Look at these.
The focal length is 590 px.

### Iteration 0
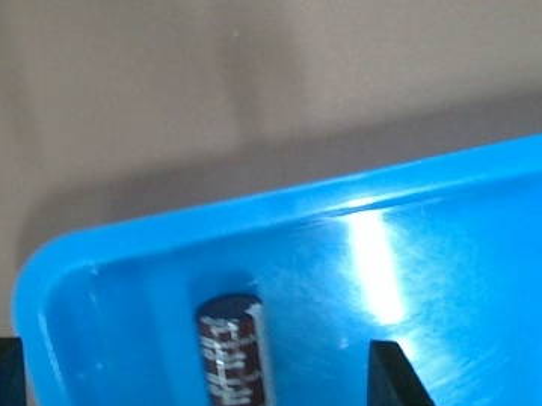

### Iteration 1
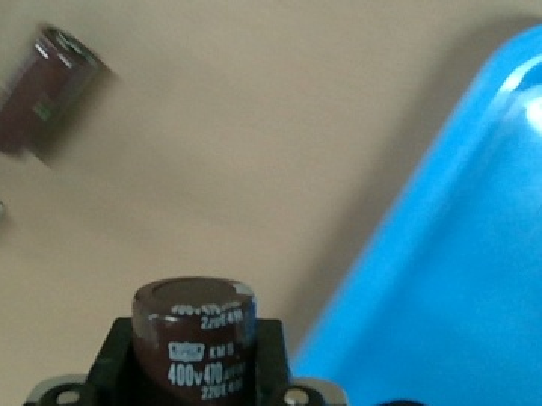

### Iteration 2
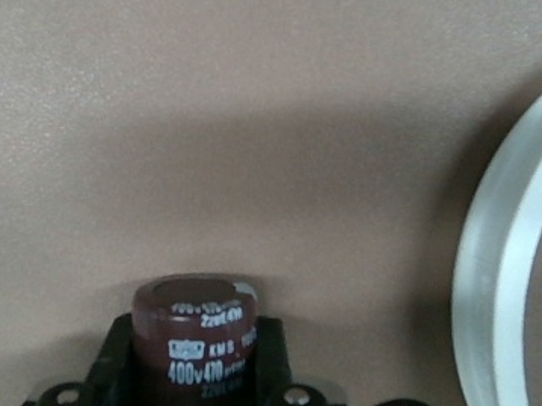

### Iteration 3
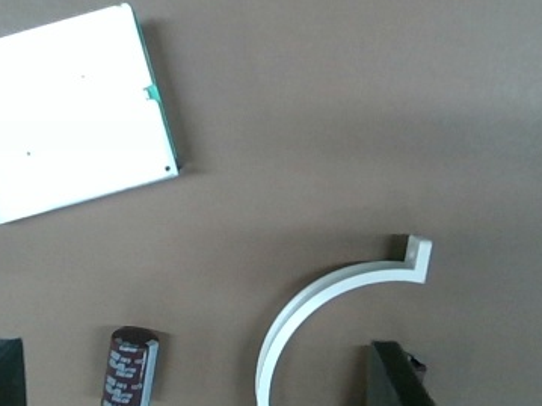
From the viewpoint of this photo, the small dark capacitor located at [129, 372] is 35.8 centimetres away.
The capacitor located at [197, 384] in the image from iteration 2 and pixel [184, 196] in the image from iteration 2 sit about 4.8 centimetres from each other.
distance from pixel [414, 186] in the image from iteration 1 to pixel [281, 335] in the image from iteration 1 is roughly 11.1 centimetres
